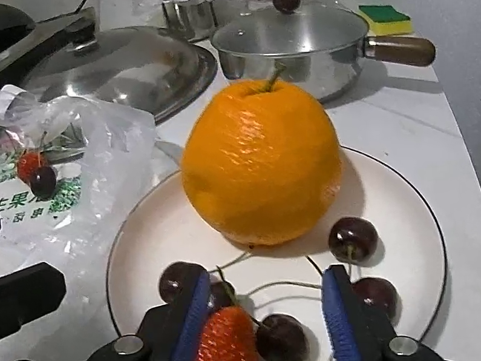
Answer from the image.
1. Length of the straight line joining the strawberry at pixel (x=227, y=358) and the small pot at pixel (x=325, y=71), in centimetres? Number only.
26
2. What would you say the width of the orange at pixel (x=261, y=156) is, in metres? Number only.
0.08
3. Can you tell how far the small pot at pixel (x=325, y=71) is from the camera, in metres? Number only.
0.33
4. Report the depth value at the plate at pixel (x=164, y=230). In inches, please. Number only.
9
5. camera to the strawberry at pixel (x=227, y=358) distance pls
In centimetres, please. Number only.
14
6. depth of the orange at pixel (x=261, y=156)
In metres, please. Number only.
0.17
